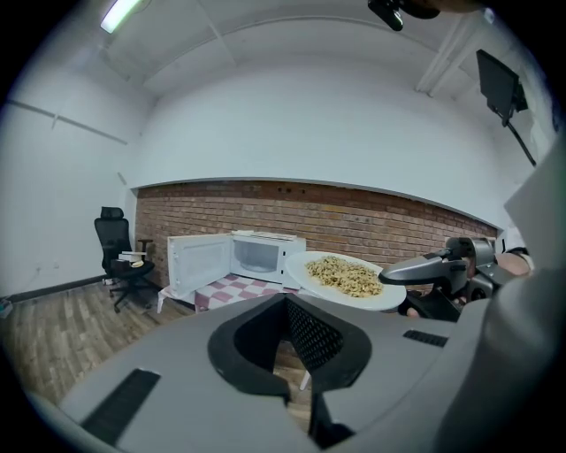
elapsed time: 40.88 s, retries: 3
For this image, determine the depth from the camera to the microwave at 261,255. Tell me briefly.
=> Around 0.98m.
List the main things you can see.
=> Plate, microwave, checkered cloth, office chair, grippers, brick wall
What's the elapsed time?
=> 40.88 s
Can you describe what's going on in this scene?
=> A gripper holds a white plate of small, tan pieces that look like food in a room with white walls and a strip of brick. Behind it, a white microwave with its door open sits on a table with a checkered cloth. An office chair stands off to the left on a wood-look floor.
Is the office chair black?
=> Yes, it's black.
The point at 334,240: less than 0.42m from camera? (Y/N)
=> N
